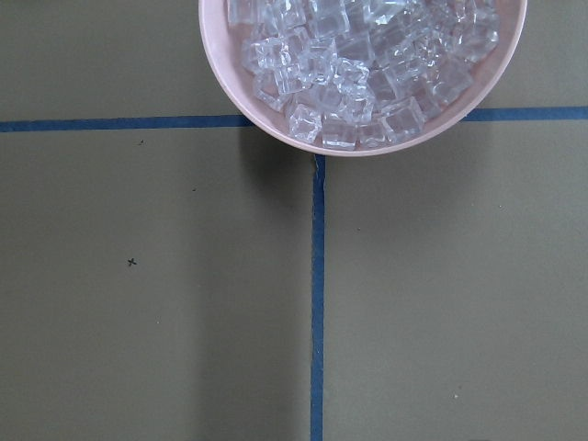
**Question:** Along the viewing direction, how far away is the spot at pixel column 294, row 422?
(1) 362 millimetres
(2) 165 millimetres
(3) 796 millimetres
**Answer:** 1

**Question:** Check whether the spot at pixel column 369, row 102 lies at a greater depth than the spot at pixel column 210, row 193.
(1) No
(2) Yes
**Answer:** 1

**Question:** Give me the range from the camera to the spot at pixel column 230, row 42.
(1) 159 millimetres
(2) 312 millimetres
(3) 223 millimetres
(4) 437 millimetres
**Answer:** 2

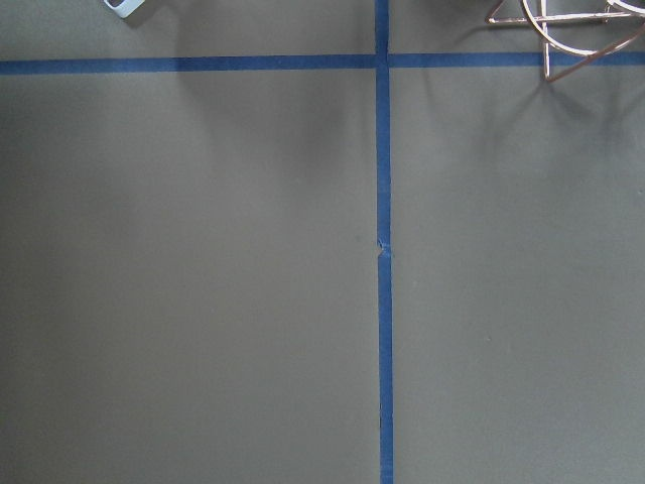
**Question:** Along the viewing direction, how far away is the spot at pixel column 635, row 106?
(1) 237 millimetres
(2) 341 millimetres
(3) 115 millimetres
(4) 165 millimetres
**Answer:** 2

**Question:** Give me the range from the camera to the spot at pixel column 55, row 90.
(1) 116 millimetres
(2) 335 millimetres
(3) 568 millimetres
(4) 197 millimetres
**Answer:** 2

